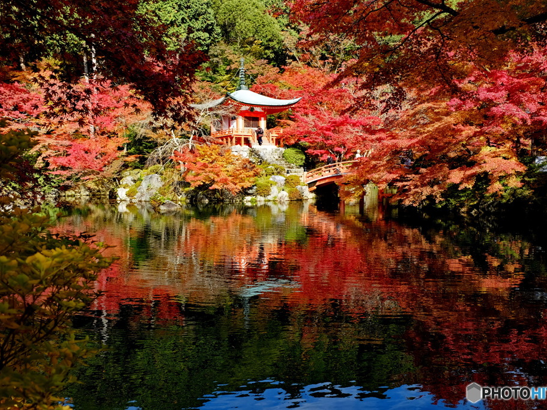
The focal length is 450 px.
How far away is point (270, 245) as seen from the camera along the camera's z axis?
35.6 ft

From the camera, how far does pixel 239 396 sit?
375 cm

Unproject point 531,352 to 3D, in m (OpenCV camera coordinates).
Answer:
(2.55, 1.45, 4.45)

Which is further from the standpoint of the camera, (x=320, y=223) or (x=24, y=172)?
(x=320, y=223)

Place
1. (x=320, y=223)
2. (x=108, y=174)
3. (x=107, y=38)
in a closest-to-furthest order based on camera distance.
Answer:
1. (x=107, y=38)
2. (x=320, y=223)
3. (x=108, y=174)

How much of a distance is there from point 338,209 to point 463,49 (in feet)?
43.1

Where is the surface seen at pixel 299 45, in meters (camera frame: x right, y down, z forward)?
(0.54, -3.27, 9.13)

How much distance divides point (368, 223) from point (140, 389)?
12530mm

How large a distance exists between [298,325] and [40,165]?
18.8 meters

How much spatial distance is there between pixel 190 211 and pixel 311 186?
8129 millimetres

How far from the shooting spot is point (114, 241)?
11183 millimetres

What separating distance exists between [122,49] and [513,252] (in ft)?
29.0

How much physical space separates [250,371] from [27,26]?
4250 mm

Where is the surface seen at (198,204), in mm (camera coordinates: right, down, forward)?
(-3755, -30, 22176)

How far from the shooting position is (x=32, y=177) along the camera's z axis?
18.6 ft

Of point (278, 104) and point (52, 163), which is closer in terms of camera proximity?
point (52, 163)

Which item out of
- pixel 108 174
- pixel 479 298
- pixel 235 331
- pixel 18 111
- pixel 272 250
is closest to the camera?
pixel 235 331

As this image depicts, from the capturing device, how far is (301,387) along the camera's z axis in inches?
153

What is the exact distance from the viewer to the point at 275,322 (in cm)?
538

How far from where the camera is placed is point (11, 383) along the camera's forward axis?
1.34 m

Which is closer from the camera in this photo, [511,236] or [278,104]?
[511,236]

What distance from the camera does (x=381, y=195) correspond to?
22793 millimetres

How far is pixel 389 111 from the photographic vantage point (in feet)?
75.1
